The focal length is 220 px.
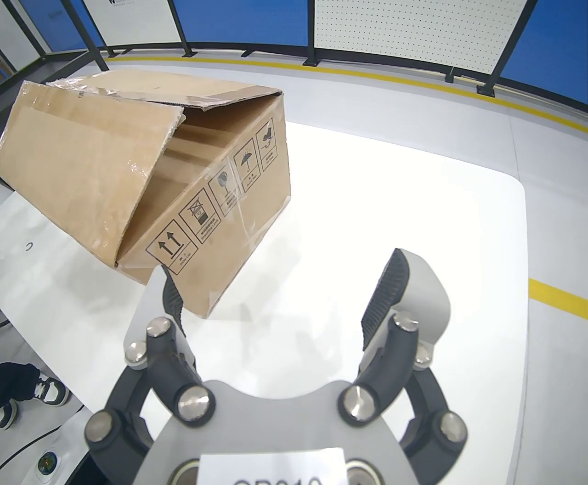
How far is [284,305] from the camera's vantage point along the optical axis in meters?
0.291

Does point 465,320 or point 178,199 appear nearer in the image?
point 178,199

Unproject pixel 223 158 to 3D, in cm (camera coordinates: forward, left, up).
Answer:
(20.5, 6.3, 7.2)

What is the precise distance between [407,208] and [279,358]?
11.33 inches

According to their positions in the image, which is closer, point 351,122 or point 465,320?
point 465,320

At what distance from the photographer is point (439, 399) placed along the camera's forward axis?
0.234ft

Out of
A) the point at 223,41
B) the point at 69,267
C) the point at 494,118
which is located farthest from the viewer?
the point at 223,41

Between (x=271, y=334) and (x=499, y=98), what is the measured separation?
253.1cm

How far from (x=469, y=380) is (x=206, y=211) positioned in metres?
0.335

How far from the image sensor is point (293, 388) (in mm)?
244

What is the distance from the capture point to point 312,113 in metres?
1.650

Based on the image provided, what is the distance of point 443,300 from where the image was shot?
0.077 m

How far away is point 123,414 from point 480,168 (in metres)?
0.536

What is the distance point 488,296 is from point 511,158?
1.607 metres

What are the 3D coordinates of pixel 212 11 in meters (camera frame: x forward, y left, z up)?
(2.021, 0.773, 2.230)

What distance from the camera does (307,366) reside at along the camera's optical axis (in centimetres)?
25.4

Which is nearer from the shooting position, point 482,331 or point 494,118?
point 482,331

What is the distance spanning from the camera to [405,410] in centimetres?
22.5

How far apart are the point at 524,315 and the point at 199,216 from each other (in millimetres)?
403

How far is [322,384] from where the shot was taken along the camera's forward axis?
0.245 meters

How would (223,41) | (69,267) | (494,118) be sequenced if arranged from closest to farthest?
(69,267), (494,118), (223,41)

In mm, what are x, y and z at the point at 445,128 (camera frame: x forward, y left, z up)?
(1465, -1057, 741)

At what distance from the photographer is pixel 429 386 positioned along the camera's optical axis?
0.074 metres
